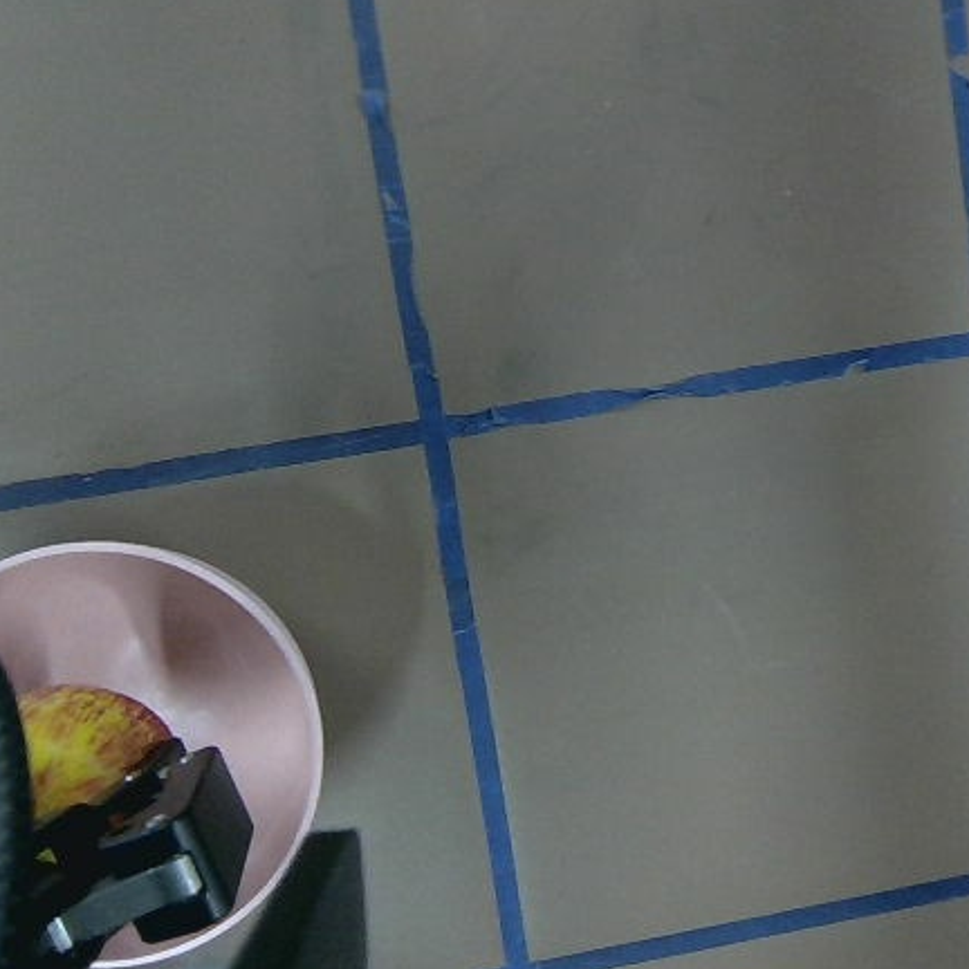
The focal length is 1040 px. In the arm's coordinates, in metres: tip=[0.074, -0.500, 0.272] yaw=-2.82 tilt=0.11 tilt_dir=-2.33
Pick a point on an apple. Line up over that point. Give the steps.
Apple: pixel (88, 732)
Going straight down, the gripper lands at: (562, 588)
Gap right in the image ≈ -0.152 m
Gap up in the image ≈ -0.024 m
Image right, in the arm's axes = (cos(yaw), sin(yaw)) = (cos(-2.82), sin(-2.82)) = (-0.949, -0.316)
Image up, in the arm's axes = (-sin(yaw), cos(yaw)) = (0.316, -0.949)
Move = gap right × image right + gap up × image up = -0.152 × (-0.949, -0.316) + (-0.024) × (0.316, -0.949) = (0.137, 0.071) m
Goal = tip + move = (0.074, -0.500) + (0.137, 0.071) = (0.211, -0.429) m
Length of the move = √(0.137² + 0.071²) = 0.154 m
Lined up before the move (within 0.02 m)? 0.154 ≥ 0.02, so no
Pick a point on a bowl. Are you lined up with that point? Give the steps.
Bowl: pixel (137, 620)
Going straight down, the gripper lands at: (562, 588)
Gap right in the image ≈ -0.169 m
Gap up in the image ≈ -0.006 m
Image right, in the arm's axes = (cos(yaw), sin(yaw)) = (cos(-2.82), sin(-2.82)) = (-0.949, -0.316)
Image up, in the arm's axes = (-sin(yaw), cos(yaw)) = (0.316, -0.949)
Move = gap right × image right + gap up × image up = -0.169 × (-0.949, -0.316) + (-0.006) × (0.316, -0.949) = (0.158, 0.059) m
Goal = tip + move = (0.074, -0.500) + (0.158, 0.059) = (0.232, -0.441) m
Length of the move = √(0.158² + 0.059²) = 0.169 m
Lined up (within 0.02 m)? 0.169 ≥ 0.02, so no
